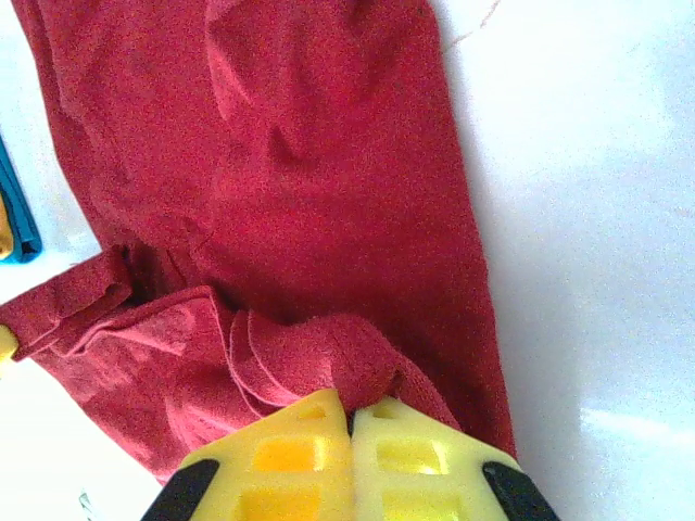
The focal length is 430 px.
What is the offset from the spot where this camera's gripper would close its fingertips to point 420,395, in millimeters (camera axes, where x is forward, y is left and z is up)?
(7, -16, 2)

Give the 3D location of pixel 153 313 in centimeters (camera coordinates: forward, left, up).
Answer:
(20.3, 9.2, -2.5)

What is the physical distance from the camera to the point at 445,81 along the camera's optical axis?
4.57 inches

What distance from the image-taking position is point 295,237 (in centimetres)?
15.5

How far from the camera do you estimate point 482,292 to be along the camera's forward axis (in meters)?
0.126

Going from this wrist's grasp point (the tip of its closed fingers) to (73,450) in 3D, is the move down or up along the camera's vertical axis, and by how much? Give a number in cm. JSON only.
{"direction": "down", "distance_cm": 24.5}

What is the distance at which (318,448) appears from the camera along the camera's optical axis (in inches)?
2.73

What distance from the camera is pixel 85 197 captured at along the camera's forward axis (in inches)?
9.95

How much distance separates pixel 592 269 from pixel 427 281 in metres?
0.045

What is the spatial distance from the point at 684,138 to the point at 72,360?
28.2cm

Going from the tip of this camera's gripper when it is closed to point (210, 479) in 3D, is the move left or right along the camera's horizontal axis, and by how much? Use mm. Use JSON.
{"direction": "left", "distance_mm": 20}

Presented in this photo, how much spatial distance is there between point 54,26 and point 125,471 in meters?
0.443

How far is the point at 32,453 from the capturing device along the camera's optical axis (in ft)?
2.137

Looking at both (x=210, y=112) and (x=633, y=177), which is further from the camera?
(x=210, y=112)

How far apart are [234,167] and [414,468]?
128 millimetres

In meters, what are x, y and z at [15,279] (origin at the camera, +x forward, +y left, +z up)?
(0.490, 0.383, -0.022)

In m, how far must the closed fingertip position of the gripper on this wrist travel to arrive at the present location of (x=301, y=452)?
0.024

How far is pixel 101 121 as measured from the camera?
8.67 inches

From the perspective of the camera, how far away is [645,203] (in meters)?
0.099

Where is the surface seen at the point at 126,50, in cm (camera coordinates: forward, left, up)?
(19.3, 10.0, 9.6)

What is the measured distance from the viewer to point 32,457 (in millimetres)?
652

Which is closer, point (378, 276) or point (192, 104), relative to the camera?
point (378, 276)

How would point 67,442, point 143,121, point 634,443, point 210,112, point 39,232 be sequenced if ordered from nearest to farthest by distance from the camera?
point 634,443
point 210,112
point 143,121
point 39,232
point 67,442

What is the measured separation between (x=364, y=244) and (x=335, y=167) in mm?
27

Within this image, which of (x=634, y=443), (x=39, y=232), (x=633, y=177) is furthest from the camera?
(x=39, y=232)

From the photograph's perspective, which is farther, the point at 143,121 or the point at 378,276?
the point at 143,121
